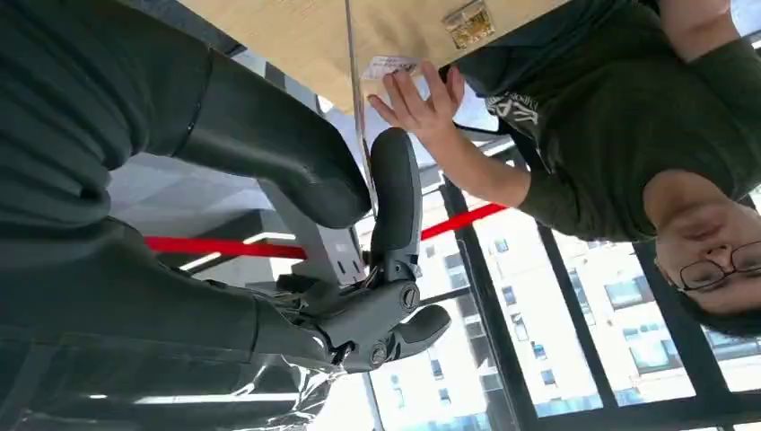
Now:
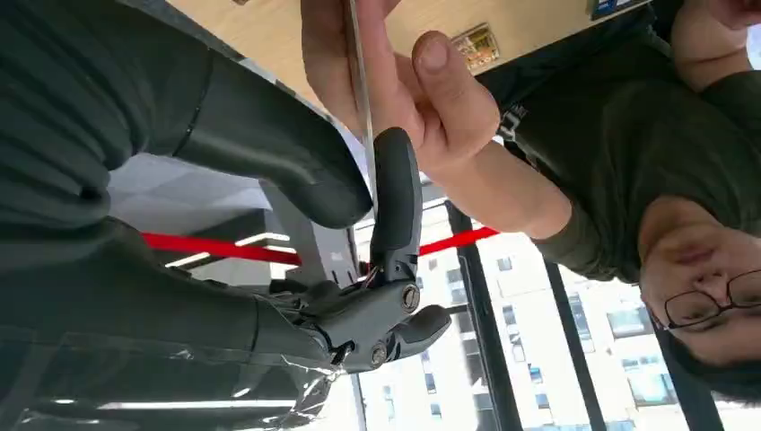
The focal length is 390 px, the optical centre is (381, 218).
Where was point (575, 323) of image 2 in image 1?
[577, 297]
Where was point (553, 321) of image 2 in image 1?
[553, 297]
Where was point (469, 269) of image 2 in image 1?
[469, 252]
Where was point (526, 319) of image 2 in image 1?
[526, 297]
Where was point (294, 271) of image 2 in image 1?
[300, 265]
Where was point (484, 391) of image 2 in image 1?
[491, 371]
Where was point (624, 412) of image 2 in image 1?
[627, 380]
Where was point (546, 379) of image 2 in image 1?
[549, 355]
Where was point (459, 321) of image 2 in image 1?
[461, 306]
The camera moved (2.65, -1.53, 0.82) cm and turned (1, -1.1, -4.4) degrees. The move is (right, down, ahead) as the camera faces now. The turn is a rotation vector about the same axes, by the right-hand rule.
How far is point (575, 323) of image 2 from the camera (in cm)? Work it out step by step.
Same point in image 1: (577, 297)
Lens distortion: small
Without the rotation = (577, 297) rotated by (-1, 1.1, 4.4) degrees = (580, 320)
Parallax in x = 580 - 575 = 5 px, too small to triangulate
Estimated depth ≈ 310.8 cm
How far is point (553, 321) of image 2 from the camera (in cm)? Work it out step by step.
Same point in image 1: (553, 297)
Lens distortion: small
Without the rotation = (553, 297) rotated by (-1, 1.1, 4.4) degrees = (556, 318)
Parallax in x = 556 - 553 = 3 px, too small to triangulate
Estimated depth ≈ 318.4 cm
